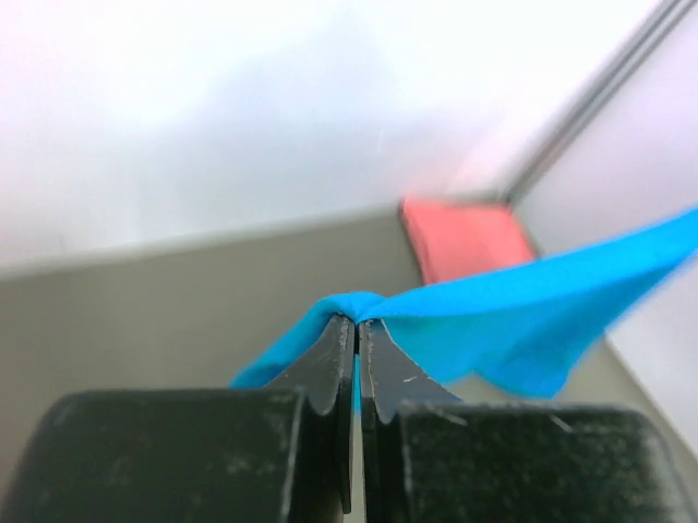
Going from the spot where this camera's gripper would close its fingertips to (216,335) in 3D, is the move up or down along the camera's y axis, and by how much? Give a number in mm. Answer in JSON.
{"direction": "down", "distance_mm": 81}

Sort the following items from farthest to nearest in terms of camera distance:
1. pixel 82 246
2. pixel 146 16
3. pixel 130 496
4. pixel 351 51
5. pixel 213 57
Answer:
pixel 82 246, pixel 351 51, pixel 213 57, pixel 146 16, pixel 130 496

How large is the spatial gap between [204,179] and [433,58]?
325mm

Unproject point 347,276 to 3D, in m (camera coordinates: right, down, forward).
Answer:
(-0.012, 0.024, 0.719)

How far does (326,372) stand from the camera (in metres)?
0.09

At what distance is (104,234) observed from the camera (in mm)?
532

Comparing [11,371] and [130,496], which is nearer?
[130,496]

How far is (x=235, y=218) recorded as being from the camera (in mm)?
616

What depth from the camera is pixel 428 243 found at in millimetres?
795

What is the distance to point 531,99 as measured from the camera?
0.69 meters

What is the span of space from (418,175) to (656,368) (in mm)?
566

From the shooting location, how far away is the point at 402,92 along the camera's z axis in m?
0.56

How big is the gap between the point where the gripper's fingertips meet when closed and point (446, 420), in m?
0.12

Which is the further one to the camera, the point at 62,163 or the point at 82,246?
the point at 82,246

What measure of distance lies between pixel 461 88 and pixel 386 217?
0.28 meters

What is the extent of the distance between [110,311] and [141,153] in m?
0.23

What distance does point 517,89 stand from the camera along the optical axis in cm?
65.9

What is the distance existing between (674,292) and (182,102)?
32.13 inches

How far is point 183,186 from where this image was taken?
0.52 meters

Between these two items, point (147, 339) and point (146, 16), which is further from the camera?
point (147, 339)

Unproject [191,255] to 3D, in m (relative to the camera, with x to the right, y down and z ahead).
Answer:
(-0.248, -0.010, 0.645)

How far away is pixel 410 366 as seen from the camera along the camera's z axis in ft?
0.31

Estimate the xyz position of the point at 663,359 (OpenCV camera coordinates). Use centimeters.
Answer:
(56.0, 17.6, 76.3)

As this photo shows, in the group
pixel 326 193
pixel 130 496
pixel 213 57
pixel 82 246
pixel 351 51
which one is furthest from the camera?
pixel 326 193

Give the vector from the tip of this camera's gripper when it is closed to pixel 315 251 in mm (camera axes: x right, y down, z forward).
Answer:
(-67, -38, 581)

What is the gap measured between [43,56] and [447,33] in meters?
0.42

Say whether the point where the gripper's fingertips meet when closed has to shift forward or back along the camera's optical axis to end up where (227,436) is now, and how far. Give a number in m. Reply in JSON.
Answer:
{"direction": "back", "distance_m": 0.117}
